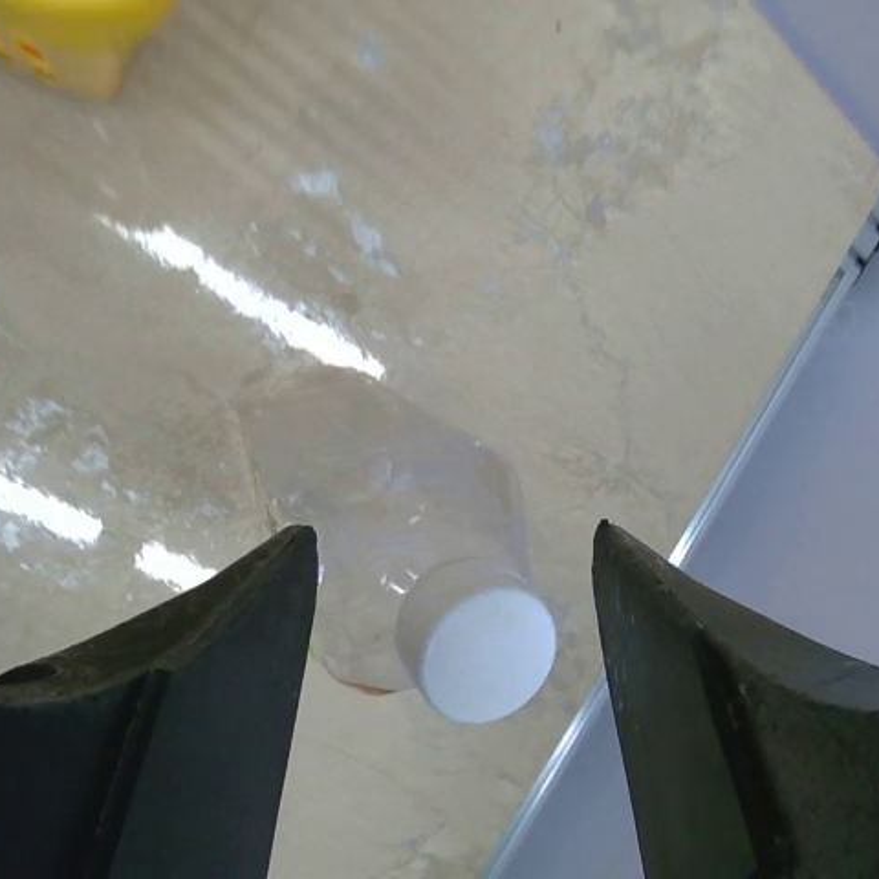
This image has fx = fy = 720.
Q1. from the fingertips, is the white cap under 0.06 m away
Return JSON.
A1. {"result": true}

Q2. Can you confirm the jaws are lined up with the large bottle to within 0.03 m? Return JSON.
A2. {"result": false}

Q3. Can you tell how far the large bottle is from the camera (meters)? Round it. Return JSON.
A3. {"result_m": 0.18}

